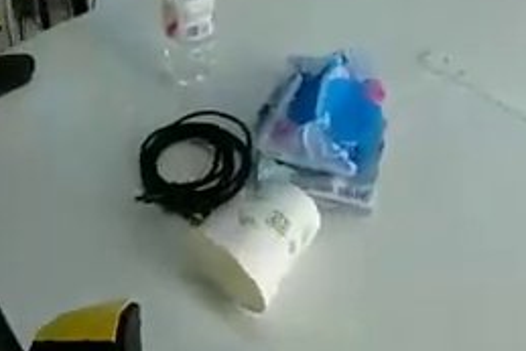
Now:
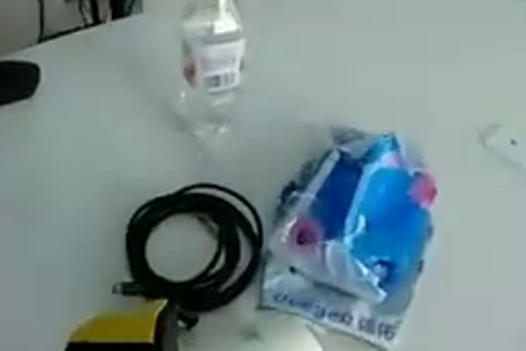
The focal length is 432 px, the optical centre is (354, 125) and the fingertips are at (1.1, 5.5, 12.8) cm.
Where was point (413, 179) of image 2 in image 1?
[364, 84]
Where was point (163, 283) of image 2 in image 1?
[174, 187]
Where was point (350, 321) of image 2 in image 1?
[331, 190]
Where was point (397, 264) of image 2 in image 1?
[362, 147]
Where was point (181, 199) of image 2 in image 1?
[180, 128]
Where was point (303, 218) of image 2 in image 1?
[281, 121]
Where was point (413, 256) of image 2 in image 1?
[374, 141]
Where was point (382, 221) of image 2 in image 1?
[344, 116]
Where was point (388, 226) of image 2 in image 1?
[350, 119]
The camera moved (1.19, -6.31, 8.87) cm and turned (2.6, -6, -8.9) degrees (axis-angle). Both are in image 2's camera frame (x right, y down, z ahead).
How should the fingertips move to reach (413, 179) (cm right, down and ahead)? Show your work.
In image 1: (364, 84)
Lens distortion: small
Without the rotation = (364, 84) rotated by (-2.6, 6, 8.9) degrees = (414, 109)
Shift in y = 109 - 179 = -70 px
Pixels from centre = 109 - 125 = -16 px
Depth = (focal length × move down - pixels from centre × move ahead) / shift = (432 × (-6.31) - (-16) × 8.87) / (-70) = (-2725.92 - (-141.92)) / (-70) = -2584 / (-70) = 36.9 cm
Right of the camera = (x - centre x) × depth / focal length = (413 - 354) × 36.9 / 432 = 5.0 cm
Down from the camera = (y - centre y) × depth / focal length = (179 - 125) × 36.9 / 432 = 4.6 cm
From the fingertips = (right, down, depth) - fingertips = (5.0, 4.6, 36.9) - (1.1, 5.5, 12.8) = (3.9, -0.9, 24.1) cm
Would closing now pinch that exact spot? no
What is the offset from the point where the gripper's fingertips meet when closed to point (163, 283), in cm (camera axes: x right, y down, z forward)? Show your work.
In image 1: (174, 187)
Lens distortion: too large to triangulate
Depth ≈ 26.9 cm
Right of the camera ≈ -13.5 cm
Down from the camera ≈ 11.2 cm
From the fingertips = (right, down, depth) - fingertips = (-13.5, 11.2, 26.9) - (1.1, 5.5, 12.8) = (-14.6, 5.7, 14.1) cm
Would closing now pinch that exact spot? no
